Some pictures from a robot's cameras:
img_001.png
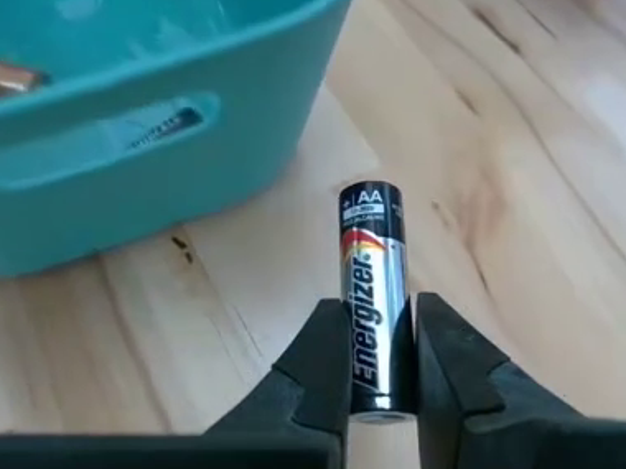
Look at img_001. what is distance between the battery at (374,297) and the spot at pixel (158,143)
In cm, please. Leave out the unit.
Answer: 5.5
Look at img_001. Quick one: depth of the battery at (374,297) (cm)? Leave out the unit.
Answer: 10.1
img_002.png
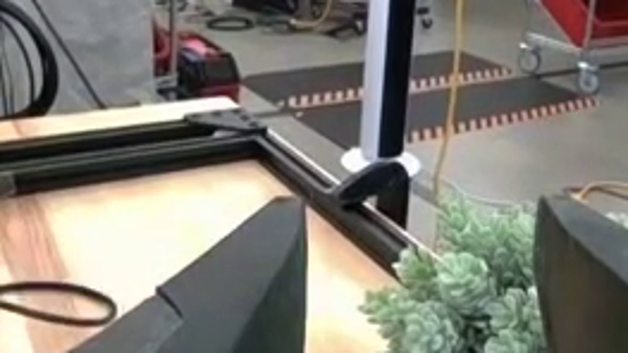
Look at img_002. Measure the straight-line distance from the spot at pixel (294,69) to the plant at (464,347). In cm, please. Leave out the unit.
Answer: 382.4
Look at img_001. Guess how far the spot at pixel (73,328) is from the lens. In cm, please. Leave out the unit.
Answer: 14.9
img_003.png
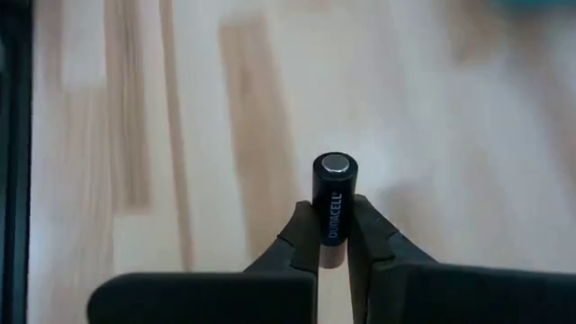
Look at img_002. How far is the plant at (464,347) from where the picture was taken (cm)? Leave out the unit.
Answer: 27.7
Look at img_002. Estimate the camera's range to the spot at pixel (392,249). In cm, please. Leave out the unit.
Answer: 53.6
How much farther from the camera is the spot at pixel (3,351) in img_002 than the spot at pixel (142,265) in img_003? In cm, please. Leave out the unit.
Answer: 25.3
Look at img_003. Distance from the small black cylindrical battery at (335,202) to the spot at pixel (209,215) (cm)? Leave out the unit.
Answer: 12.5
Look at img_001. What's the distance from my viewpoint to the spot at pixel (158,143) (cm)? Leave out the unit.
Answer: 11.3
